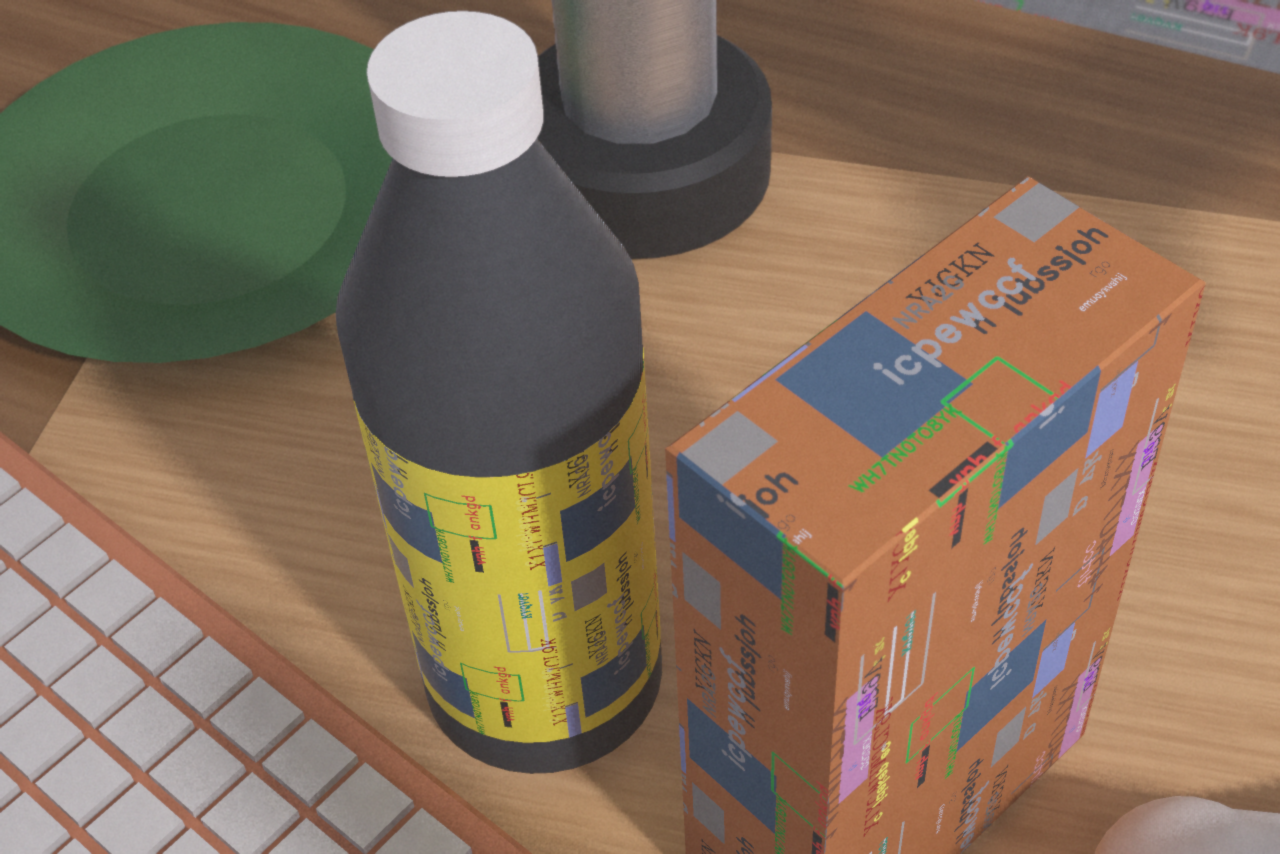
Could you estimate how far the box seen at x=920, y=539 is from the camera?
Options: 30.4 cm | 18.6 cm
30.4 cm
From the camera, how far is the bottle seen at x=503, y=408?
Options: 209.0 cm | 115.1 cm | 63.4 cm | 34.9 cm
34.9 cm
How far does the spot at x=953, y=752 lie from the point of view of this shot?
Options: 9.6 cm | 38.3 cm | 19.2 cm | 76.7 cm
38.3 cm
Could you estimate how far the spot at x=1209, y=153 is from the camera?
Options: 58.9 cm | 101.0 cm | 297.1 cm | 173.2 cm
58.9 cm
